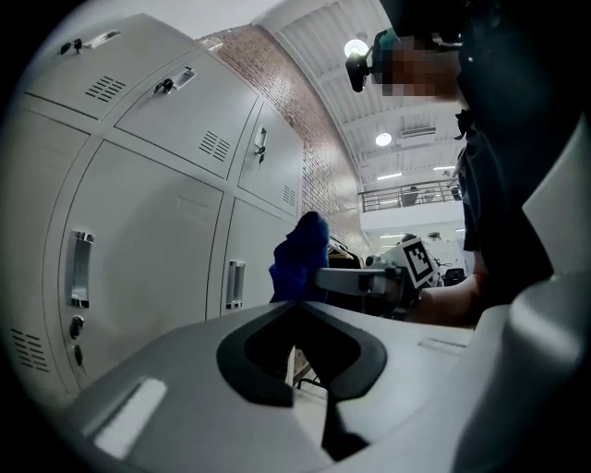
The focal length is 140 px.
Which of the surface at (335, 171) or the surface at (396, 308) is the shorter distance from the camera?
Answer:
the surface at (396, 308)
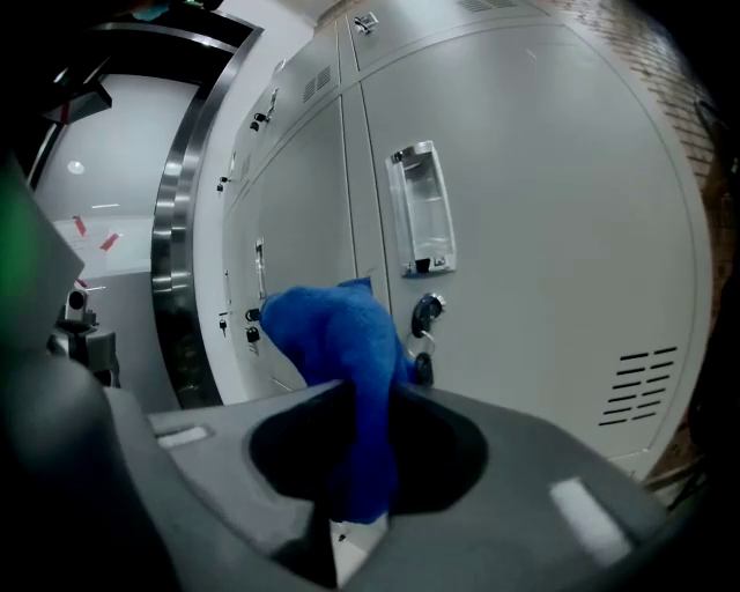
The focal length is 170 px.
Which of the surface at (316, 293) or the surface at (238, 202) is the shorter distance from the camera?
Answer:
the surface at (316, 293)
